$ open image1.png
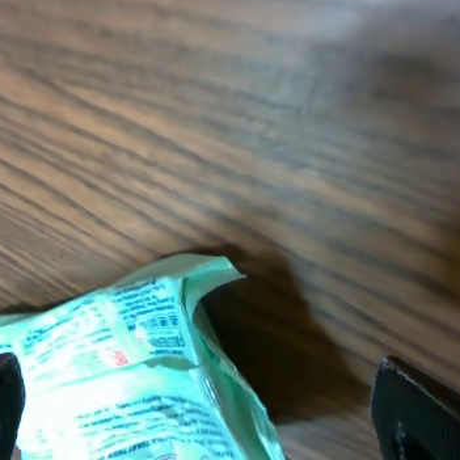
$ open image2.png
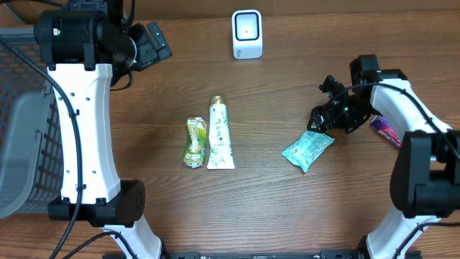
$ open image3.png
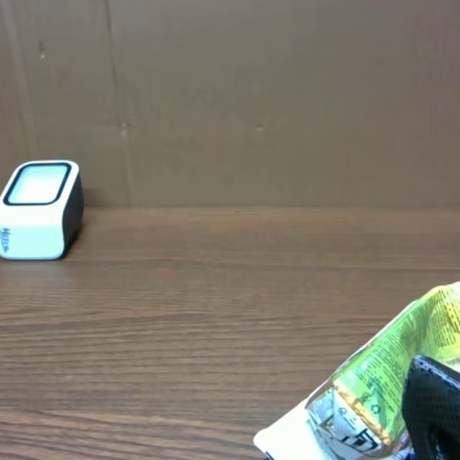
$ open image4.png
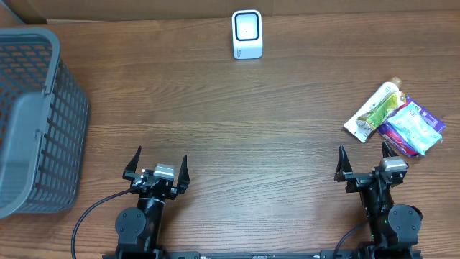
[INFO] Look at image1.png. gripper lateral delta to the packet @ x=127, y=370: 21 millimeters left
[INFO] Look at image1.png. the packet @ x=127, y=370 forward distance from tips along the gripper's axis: 27 millimeters
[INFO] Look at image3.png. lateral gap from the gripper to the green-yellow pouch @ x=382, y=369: 95 millimeters right
